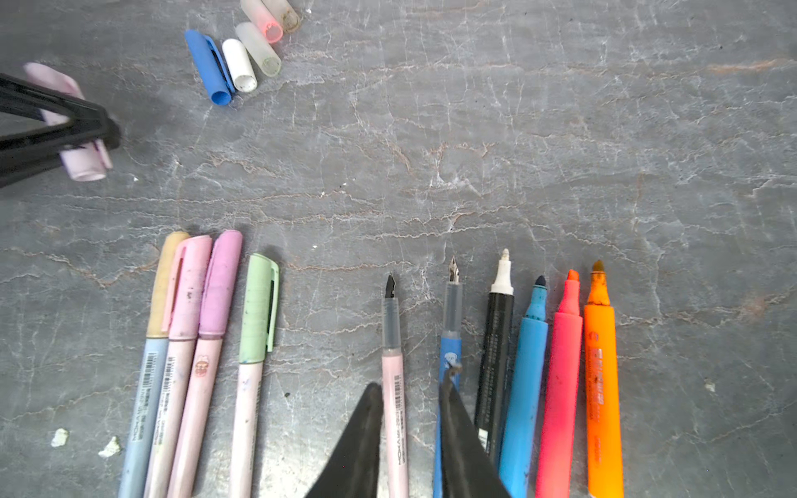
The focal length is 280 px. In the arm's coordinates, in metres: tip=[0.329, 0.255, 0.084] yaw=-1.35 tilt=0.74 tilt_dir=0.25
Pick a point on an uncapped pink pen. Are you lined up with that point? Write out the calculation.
Uncapped pink pen: at (393, 367)
Spot straight below the gripper: (409, 369)
Gap right in the image ≈ -0.009 m
Gap up in the image ≈ 0.002 m
Image right, in the arm's axes = (cos(yaw), sin(yaw)) = (cos(-1.35), sin(-1.35)) = (0.219, -0.976)
Image up, in the arm's axes = (-sin(yaw), cos(yaw)) = (0.976, 0.219)
Move = gap right · image right + gap up · image up = -0.009 · (0.219, -0.976) + 0.002 · (0.976, 0.219) = (0.000, 0.009) m
Goal = tip + move = (0.329, 0.255) + (0.000, 0.009) = (0.329, 0.264) m
Distance to move = √(0.000² + 0.009²) = 0.009 m
Lined up (within 0.02 m)? 0.009 < 0.02, so yes
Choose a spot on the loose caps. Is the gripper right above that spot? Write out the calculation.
Loose caps: at (239, 61)
Spot straight below the gripper: (409, 369)
Gap right in the image ≈ -0.122 m
Gap up in the image ≈ 0.189 m
Image right, in the arm's axes = (cos(yaw), sin(yaw)) = (cos(-1.35), sin(-1.35)) = (0.219, -0.976)
Image up, in the arm's axes = (-sin(yaw), cos(yaw)) = (0.976, 0.219)
Move = gap right · image right + gap up · image up = -0.122 · (0.219, -0.976) + 0.189 · (0.976, 0.219) = (0.158, 0.160) m
Goal = tip + move = (0.329, 0.255) + (0.158, 0.160) = (0.487, 0.415) m
Distance to move = √(0.158² + 0.160²) = 0.225 m
Lined up (within 0.02 m)? 0.225 ≥ 0.02, so no
